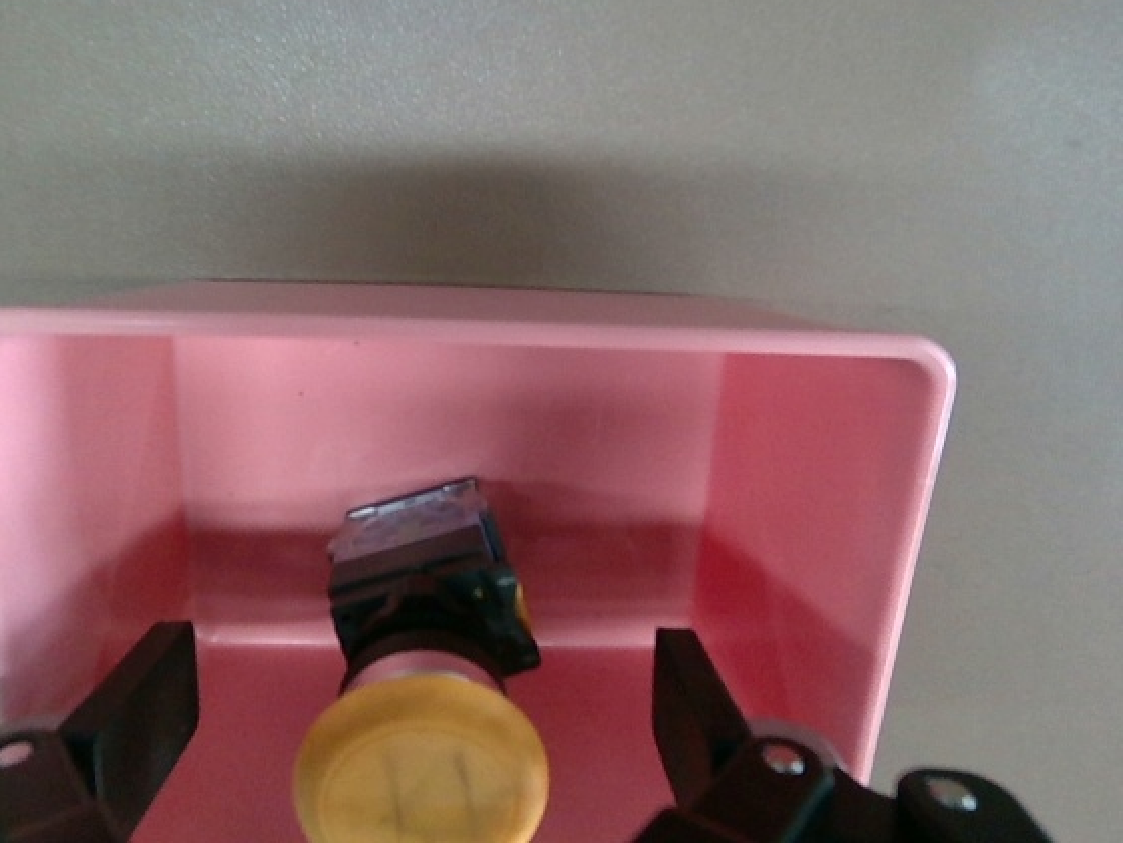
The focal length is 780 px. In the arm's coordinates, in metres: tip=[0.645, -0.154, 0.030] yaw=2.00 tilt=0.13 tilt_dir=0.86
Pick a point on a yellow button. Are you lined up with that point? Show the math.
Yellow button: pixel (423, 779)
Going straight down, the gripper lands at: (432, 570)
Error right in the image ≈ -0.001 m
Error up in the image ≈ 0.012 m, after correcting for the viewing angle (in raw pixels, the point is below the landing spot)
Image right, in the arm's axes = (cos(yaw), sin(yaw)) = (cos(2.00), sin(2.00)) = (-0.416, 0.909)
Image up, in the arm's axes = (-sin(yaw), cos(yaw)) = (-0.909, -0.416)
Move = error right · image right + error up · image up = -0.001 · (-0.416, 0.909) + 0.012 · (-0.909, -0.416) = (-0.010, -0.006) m
Target = tip + move = (0.645, -0.154) + (-0.010, -0.006) = (0.635, -0.160) m
Length of the move = √((-0.010)² + (-0.006)²) = 0.012 m
Lined up (within 0.02 m)? 0.012 < 0.02, so yes
